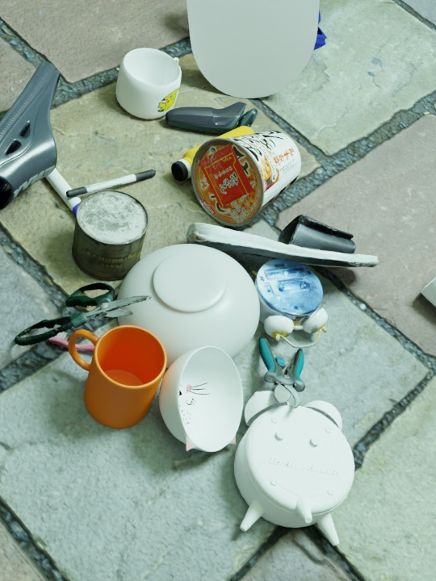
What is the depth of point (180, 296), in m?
0.861
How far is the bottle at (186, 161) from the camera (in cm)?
108.6
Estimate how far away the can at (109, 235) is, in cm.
93.5
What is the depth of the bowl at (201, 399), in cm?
82.4
